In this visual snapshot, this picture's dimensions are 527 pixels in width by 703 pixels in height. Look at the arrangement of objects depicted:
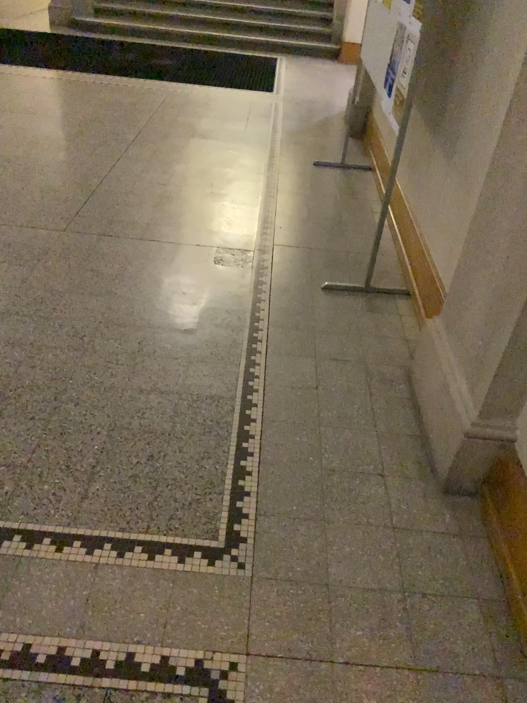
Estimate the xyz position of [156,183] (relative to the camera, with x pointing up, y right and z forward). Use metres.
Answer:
(1.03, -0.68, 3.74)

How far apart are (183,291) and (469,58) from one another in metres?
1.59

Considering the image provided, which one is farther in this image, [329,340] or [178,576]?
[329,340]

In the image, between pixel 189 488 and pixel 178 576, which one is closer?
pixel 178 576

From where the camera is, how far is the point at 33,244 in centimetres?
293

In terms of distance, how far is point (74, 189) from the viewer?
356 cm

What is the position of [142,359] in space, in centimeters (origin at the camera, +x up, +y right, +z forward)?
(-6, -46, 224)

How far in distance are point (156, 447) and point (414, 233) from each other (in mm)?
1673

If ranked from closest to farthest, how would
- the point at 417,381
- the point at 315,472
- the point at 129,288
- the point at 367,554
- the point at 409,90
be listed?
1. the point at 367,554
2. the point at 315,472
3. the point at 417,381
4. the point at 409,90
5. the point at 129,288

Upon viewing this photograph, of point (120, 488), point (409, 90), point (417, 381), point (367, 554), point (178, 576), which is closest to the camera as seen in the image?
point (178, 576)

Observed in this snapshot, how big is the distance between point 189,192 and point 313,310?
148 cm

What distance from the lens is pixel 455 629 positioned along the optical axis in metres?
1.46

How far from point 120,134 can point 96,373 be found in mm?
3035

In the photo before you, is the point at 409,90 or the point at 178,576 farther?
the point at 409,90

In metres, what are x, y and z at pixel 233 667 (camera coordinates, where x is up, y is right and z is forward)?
(-0.74, -0.07, 1.34)

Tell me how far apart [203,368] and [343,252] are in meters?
1.29

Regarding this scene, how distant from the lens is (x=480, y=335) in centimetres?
172

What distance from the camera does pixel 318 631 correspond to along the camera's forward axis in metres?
1.42

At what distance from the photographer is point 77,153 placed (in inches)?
161

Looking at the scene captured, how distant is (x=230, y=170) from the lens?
13.4 feet

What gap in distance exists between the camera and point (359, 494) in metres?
1.78

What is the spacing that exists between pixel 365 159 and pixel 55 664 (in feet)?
13.2

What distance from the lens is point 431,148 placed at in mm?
2766
